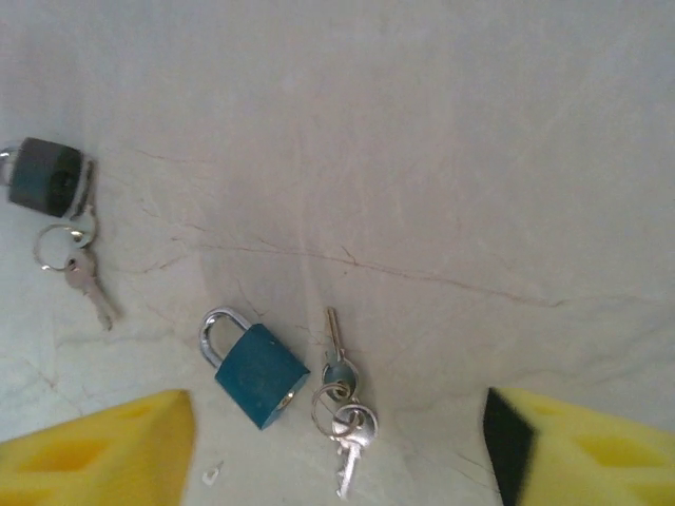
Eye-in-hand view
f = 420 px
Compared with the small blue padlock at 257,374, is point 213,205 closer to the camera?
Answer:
No.
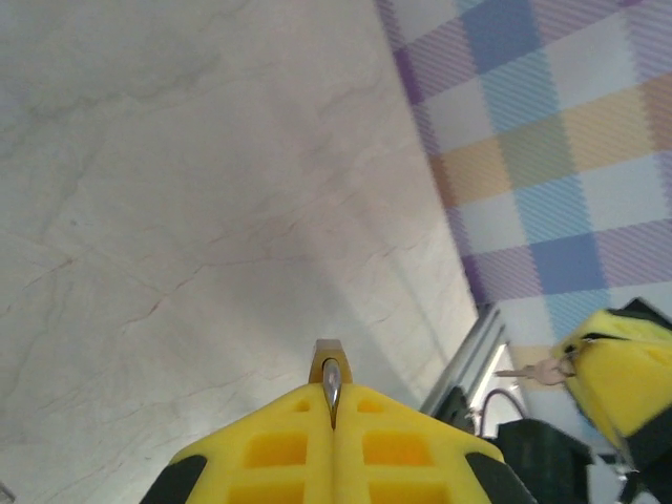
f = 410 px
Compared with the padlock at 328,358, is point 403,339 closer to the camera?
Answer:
No.
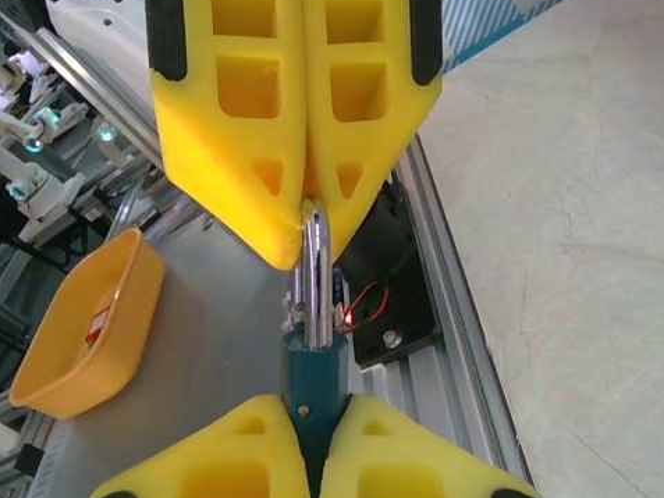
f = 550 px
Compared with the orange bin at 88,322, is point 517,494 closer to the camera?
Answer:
Yes.
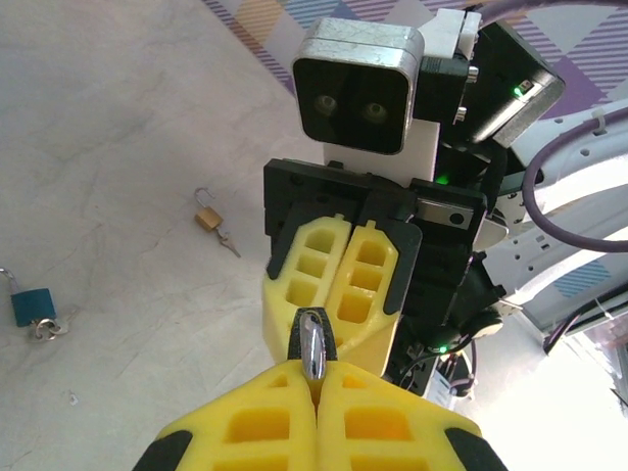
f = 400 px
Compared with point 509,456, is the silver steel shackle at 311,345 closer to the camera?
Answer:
Yes.
